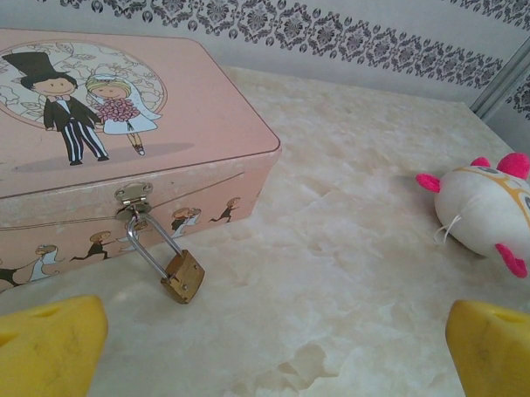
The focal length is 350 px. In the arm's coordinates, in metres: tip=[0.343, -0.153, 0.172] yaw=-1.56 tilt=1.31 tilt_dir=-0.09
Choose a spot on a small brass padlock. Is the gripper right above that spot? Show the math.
Small brass padlock: at (183, 277)
Going straight down, the gripper lands: below the picture
Offset right in the picture ≈ -0.019 m
Offset up in the picture ≈ 0.091 m
Picture right, in the arm's axes = (cos(yaw), sin(yaw)) = (cos(-1.56), sin(-1.56)) = (0.011, -1.000)
Picture up, in the arm's axes = (-sin(yaw), cos(yaw)) = (1.000, 0.011)
Move = offset right * picture right + offset up * picture up = -0.019 * (0.011, -1.000) + 0.091 * (1.000, 0.011) = (0.091, 0.020) m
New position = tip + move = (0.343, -0.153) + (0.091, 0.020) = (0.434, -0.133) m
Length of the move = sqrt(0.091^2 + 0.020^2) = 0.093 m
Lined up (within 0.02 m)? 0.093 >= 0.02, so no
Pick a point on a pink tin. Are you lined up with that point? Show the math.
Pink tin: at (131, 144)
Going straight down, the gripper lands: below the picture
Offset right in the picture ≈ -0.076 m
Offset up in the picture ≈ 0.138 m
Picture right, in the arm's axes = (cos(yaw), sin(yaw)) = (cos(-1.56), sin(-1.56)) = (0.011, -1.000)
Picture up, in the arm's axes = (-sin(yaw), cos(yaw)) = (1.000, 0.011)
Move = offset right * picture right + offset up * picture up = -0.076 * (0.011, -1.000) + 0.138 * (1.000, 0.011) = (0.137, 0.078) m
New position = tip + move = (0.343, -0.153) + (0.137, 0.078) = (0.480, -0.075) m
Length of the move = sqrt(0.137^2 + 0.078^2) = 0.158 m
Lined up (within 0.02 m)? 0.158 >= 0.02, so no
